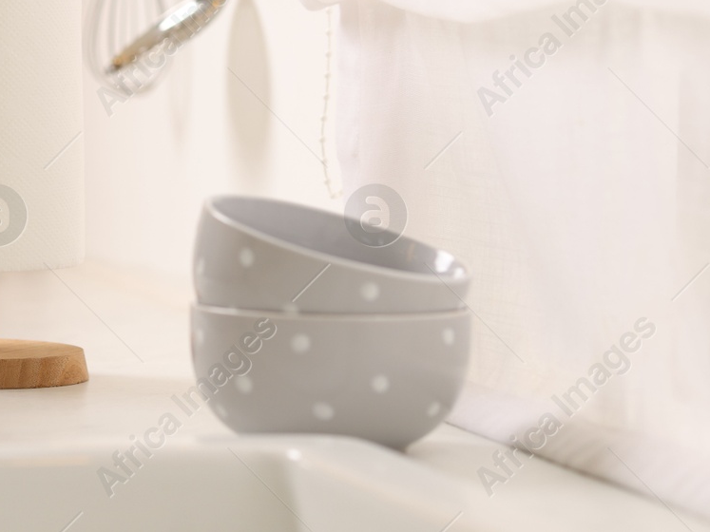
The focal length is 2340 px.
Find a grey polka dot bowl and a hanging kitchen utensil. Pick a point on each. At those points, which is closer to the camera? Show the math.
Grey polka dot bowl: at (331, 372), depth: about 101.7 cm
Hanging kitchen utensil: at (209, 1), depth: about 149.0 cm
Comparison: 101.7 < 149.0
Closer to the camera: grey polka dot bowl
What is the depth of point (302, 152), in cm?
142.5
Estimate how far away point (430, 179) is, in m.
1.148
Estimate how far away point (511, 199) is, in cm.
109.4
